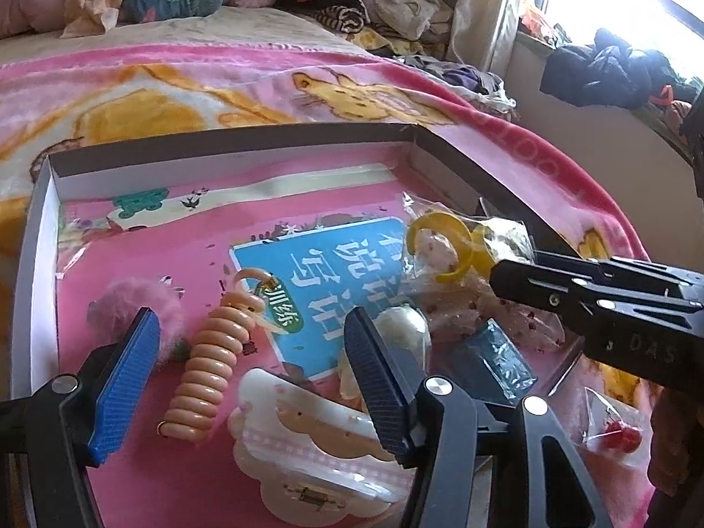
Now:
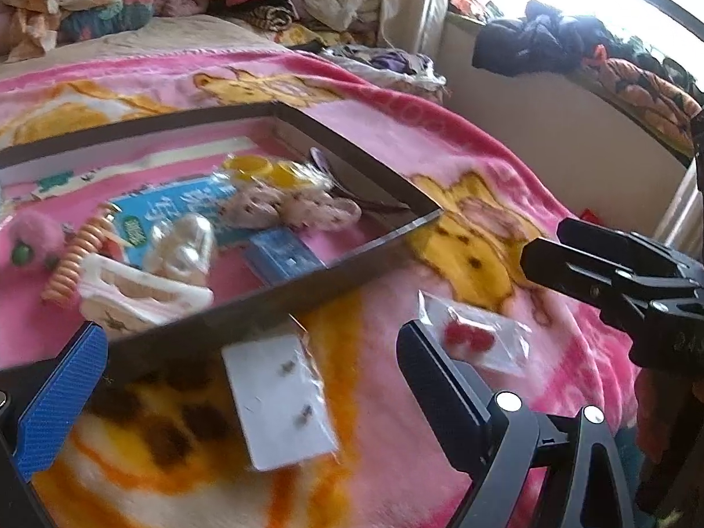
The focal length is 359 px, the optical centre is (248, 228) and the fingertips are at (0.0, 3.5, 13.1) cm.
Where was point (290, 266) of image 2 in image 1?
[518, 393]
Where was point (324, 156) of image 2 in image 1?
[486, 205]
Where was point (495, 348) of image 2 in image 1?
[639, 448]
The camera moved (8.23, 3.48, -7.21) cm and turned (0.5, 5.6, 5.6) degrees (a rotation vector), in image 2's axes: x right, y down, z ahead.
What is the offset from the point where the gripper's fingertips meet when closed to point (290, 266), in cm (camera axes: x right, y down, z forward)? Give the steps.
In image 1: (518, 393)
Lens distortion: too large to triangulate
Depth by eye ≈ 19.4 cm
Right of the camera = (x - centre x) * depth / focal length = (290 - 248) * 19.4 / 359 = 2.3 cm
Down from the camera = (y - centre y) * depth / focal length = (266 - 228) * 19.4 / 359 = 2.1 cm
From the fingertips = (right, down, depth) - fingertips = (2.3, 2.1, 19.4) - (0.0, 3.5, 13.1) = (2.3, -1.4, 6.3) cm
Between the fingers? no
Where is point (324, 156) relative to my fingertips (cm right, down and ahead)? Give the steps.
In image 1: (486, 205)
Lens distortion: too large to triangulate
Depth by eye ≈ 30.9 cm
Right of the camera ≈ 6.7 cm
Down from the camera ≈ -6.4 cm
From the fingertips = (right, down, depth) - fingertips = (6.7, -6.4, 30.9) - (0.0, 3.5, 13.1) = (6.7, -9.9, 17.8) cm
Between the fingers? no
